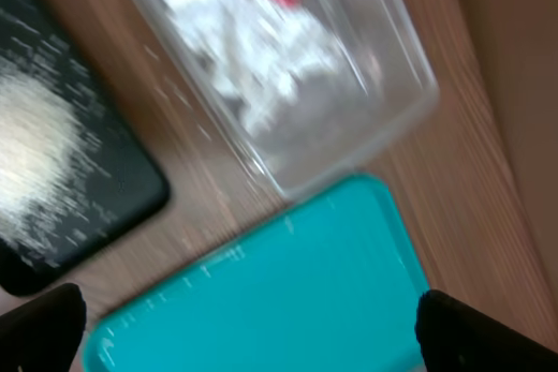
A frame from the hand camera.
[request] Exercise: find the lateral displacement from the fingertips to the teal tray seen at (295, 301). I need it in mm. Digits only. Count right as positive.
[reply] 55
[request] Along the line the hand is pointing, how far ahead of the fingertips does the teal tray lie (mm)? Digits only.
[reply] 262
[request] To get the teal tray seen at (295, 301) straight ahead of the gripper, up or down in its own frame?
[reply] down
